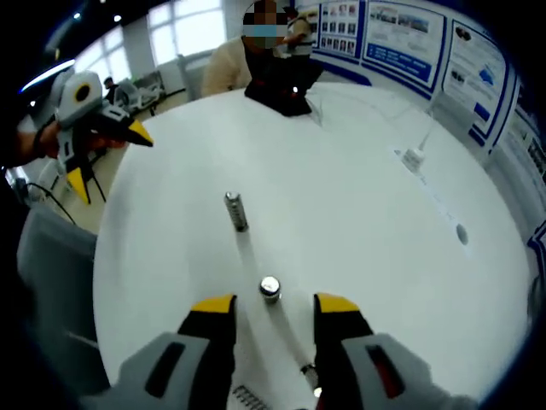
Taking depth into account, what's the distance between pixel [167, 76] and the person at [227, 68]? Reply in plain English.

Going straight from pixel [167, 76] to the person at [227, 68] covers 384.0 cm.

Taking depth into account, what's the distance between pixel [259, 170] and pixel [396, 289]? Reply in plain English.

Going straight from pixel [259, 170] to pixel [396, 289] covers 23.7 cm.

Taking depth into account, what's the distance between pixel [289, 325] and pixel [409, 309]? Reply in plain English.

Going straight from pixel [289, 325] to pixel [409, 309] covers 13.6 cm.

